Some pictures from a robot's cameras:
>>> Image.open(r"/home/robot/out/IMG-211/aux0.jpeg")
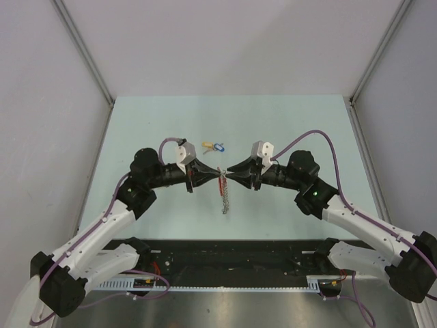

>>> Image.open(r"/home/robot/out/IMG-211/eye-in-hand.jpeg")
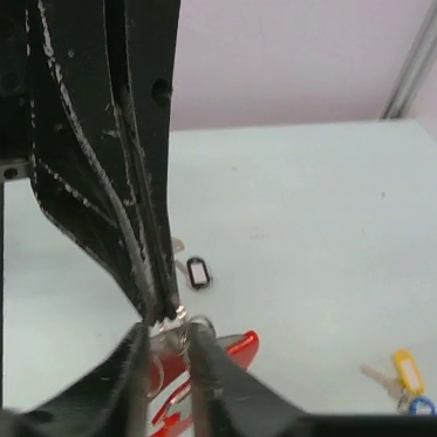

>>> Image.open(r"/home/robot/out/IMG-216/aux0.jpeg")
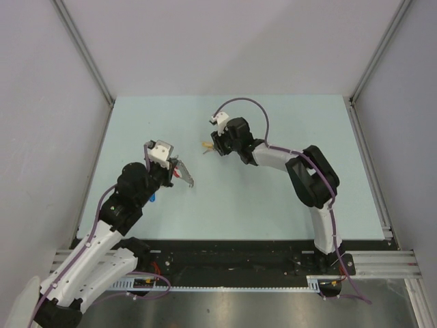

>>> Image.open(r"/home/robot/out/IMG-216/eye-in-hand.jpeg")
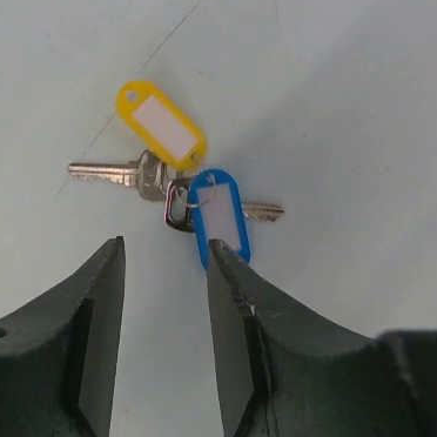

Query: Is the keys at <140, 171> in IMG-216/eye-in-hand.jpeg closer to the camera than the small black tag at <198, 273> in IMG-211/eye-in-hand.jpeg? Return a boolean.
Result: true
